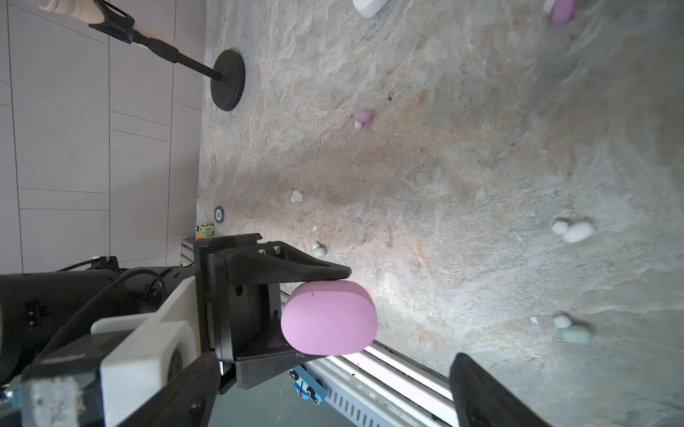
quick check: the mint earbud at <574, 335> left or right of the tool tip
Reply in plain English. Compared with the jaws, the mint earbud at <574, 335> is off to the right.
How far do I need to slide sideways to line up with the white earbud at <573, 231>? Reply in plain English. The horizontal offset in the image from the tool tip to the white earbud at <573, 231> is 9 in to the right.
Report the distance the white earbud at <573, 231> lies ahead of the fingertips along the gripper's heading. Reply in plain English. Along the tool axis, the white earbud at <573, 231> sits beyond the tool tip by 5 in.
Tell me the along-axis distance from the gripper's tips to the mint earbud at <574, 335>. Reply in plain English. The axial distance from the jaws to the mint earbud at <574, 335> is 4 in.
